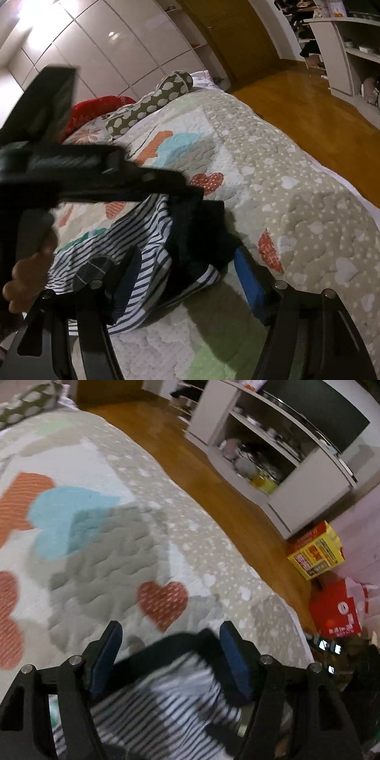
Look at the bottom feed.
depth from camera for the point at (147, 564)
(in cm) 15.4 centimeters
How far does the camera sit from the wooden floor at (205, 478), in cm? 107.0 centimeters
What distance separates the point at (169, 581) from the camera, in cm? 15.7 centimeters
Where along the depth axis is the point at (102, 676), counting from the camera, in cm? 6.9 centimeters
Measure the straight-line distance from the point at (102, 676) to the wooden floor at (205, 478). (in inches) 47.4 inches
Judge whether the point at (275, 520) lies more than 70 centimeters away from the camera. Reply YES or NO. YES
